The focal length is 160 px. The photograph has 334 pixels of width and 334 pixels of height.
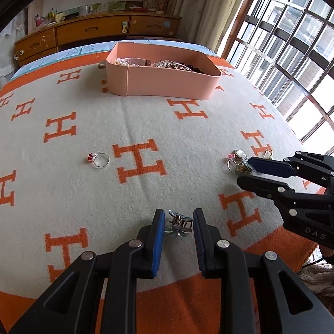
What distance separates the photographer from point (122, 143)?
0.162 meters

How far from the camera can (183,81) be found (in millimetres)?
198

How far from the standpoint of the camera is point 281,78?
0.504m

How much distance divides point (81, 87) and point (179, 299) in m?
0.305

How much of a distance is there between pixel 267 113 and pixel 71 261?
383 millimetres

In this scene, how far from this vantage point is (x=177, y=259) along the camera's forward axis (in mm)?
114

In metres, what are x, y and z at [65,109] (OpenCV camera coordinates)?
(-0.141, -0.080, 0.177)

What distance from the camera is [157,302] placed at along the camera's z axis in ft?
0.300

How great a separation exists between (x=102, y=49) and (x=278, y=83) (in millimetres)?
740

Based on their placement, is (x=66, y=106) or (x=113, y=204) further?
(x=66, y=106)

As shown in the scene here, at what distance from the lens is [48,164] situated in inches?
5.29

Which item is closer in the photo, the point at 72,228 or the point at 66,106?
the point at 72,228

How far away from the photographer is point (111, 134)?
0.545ft

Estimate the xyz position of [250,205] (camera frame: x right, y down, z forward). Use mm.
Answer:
(91, 41, 151)

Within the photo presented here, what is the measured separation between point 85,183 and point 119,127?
0.075m

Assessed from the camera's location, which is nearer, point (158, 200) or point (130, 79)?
point (158, 200)

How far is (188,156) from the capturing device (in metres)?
0.168
